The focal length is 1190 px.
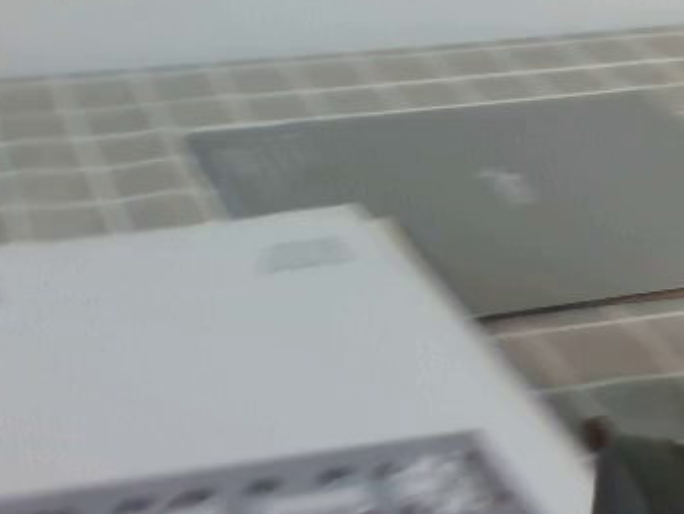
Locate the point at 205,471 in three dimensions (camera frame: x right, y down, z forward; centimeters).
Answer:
(-3.7, 6.0, 32.7)

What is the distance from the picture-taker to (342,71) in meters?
0.751

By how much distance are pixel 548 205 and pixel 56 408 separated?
1.068 ft

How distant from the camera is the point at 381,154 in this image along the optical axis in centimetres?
64.6

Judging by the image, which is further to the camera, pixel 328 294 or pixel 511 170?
pixel 511 170

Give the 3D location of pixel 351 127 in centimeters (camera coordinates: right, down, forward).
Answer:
(0.5, -7.3, 67.5)

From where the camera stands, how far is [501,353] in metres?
0.487

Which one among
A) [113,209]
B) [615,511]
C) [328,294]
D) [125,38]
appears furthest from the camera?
[125,38]

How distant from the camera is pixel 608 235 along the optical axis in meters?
0.581

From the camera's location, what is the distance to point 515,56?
787 millimetres

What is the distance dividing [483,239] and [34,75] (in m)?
0.315

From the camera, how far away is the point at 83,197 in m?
0.585

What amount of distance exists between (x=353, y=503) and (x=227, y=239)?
5.94 inches

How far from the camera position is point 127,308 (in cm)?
39.8

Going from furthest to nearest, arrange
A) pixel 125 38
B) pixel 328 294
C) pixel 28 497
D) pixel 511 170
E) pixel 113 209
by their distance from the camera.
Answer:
pixel 125 38
pixel 511 170
pixel 113 209
pixel 328 294
pixel 28 497

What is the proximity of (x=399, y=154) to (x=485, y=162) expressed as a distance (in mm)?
46

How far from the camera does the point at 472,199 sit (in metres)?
0.604

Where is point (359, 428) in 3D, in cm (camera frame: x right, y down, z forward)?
(0.5, 5.0, 35.1)

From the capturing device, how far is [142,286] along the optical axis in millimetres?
412

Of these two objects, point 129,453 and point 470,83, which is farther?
point 470,83

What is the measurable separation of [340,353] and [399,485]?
65 millimetres

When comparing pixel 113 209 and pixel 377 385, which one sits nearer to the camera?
pixel 377 385

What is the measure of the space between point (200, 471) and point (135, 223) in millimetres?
257
